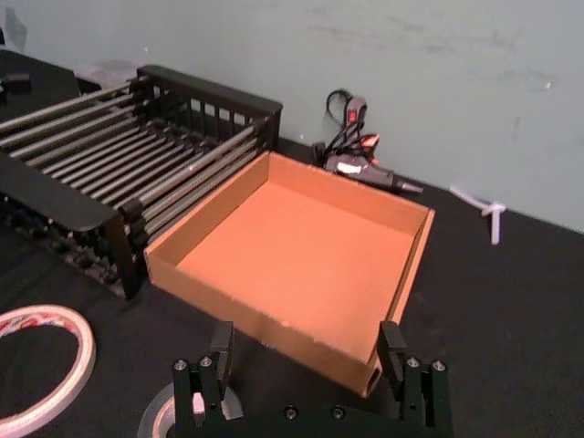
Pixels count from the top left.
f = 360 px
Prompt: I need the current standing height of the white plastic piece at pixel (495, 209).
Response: 23 mm

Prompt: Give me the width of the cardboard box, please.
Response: 201 mm

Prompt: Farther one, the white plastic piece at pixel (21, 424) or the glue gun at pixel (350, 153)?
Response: The glue gun

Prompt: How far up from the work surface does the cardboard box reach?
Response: 38 mm

